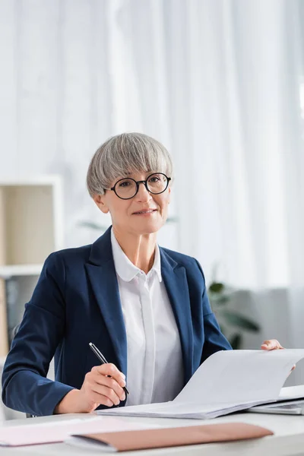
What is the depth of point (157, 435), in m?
1.562
